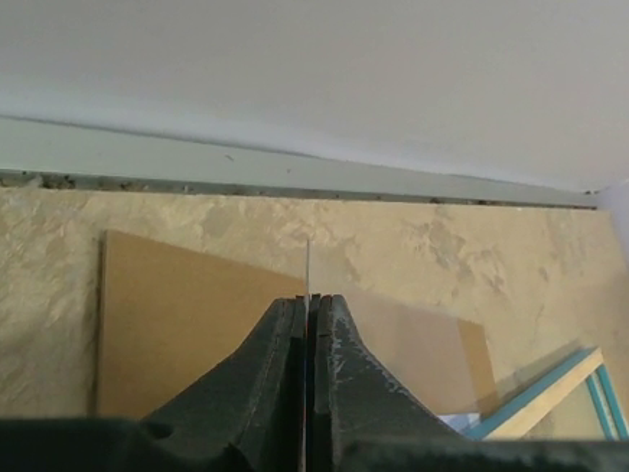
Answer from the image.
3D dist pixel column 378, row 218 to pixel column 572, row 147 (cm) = 32
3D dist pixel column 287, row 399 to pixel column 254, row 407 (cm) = 1
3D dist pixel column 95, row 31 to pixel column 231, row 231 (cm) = 11
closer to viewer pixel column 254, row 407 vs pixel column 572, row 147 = pixel column 254, row 407
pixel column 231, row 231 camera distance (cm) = 28
